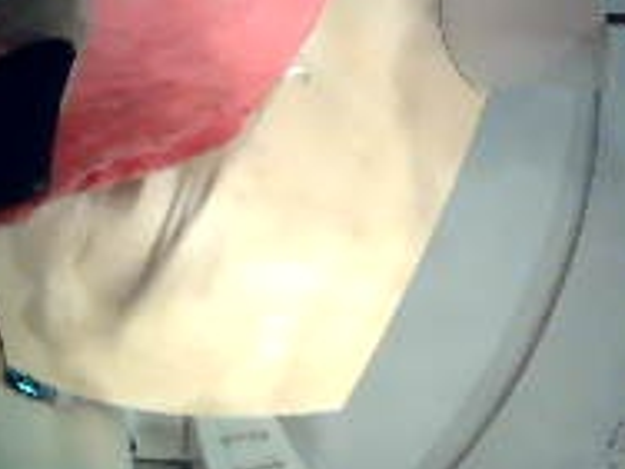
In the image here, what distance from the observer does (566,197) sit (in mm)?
477

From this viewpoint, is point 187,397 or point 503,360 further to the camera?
point 503,360

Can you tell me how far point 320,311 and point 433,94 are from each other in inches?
11.90

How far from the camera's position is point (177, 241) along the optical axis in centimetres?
18.7

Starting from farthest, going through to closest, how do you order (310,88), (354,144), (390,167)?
(390,167), (354,144), (310,88)

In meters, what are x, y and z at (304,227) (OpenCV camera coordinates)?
(-0.008, -0.006, 0.236)

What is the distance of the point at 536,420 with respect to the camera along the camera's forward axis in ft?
1.175

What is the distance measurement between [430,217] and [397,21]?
25.5 cm

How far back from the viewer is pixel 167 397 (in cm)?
20.7

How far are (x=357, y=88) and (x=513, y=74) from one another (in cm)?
21.5

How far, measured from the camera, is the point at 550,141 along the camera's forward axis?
1.769 feet

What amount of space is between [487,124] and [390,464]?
1.249 m

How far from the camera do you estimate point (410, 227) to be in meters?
0.308

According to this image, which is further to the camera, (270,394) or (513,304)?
(513,304)

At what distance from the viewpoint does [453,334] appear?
24.71 inches

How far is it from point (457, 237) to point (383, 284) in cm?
54.8

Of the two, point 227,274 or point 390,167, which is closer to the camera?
point 227,274

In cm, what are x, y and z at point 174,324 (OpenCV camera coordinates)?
(-12.2, 7.6, 19.8)

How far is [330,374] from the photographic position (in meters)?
0.307

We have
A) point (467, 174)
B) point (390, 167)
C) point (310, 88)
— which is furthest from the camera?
point (467, 174)

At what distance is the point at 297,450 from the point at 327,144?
125.6 centimetres

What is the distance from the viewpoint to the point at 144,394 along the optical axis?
194 millimetres

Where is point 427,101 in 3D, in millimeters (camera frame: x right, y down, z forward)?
(138, -169, 268)
